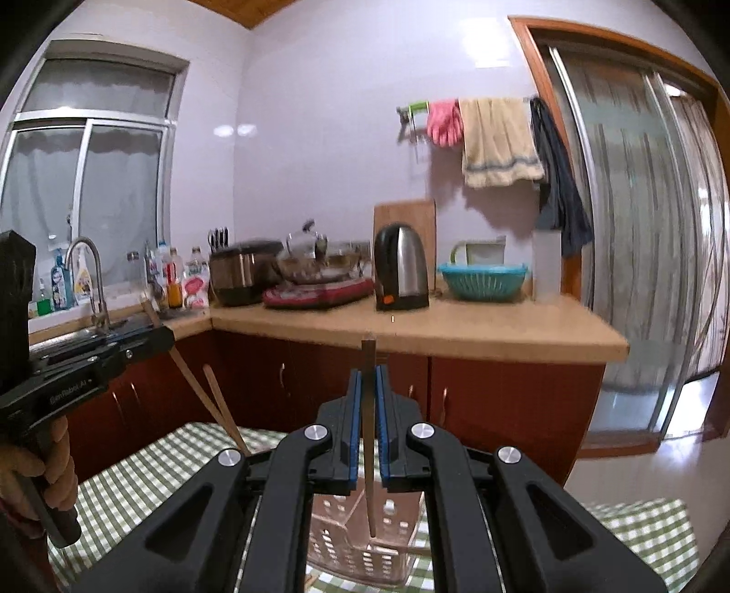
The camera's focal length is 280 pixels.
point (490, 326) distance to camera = 21.6 inches
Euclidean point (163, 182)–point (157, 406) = 48.3 inches
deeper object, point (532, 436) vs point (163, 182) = point (163, 182)
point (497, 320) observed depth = 23.0 inches
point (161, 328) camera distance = 6.0 inches
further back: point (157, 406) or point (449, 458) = point (157, 406)
